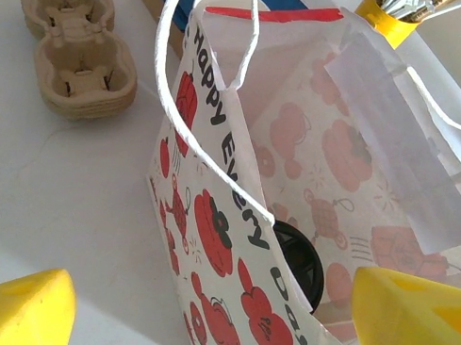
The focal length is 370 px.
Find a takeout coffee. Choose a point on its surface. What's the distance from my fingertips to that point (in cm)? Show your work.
Where the fingertips would meet: at (212, 287), depth ≈ 9.4 cm
Takeout coffee: at (298, 261), depth ≈ 29.9 cm
Forward = object depth - fingertip depth = 29.9 - 9.4 = 20.5 cm
Right of the fingertips ≈ 7.3 cm
Down from the fingertips ≈ 5.6 cm
Straight-line distance = √(forward² + right² + down²) = √(20.5² + 7.3² + 5.6²) = 22.5 cm
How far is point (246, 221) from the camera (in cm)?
18.6
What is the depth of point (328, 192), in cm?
32.1
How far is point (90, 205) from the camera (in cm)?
40.8
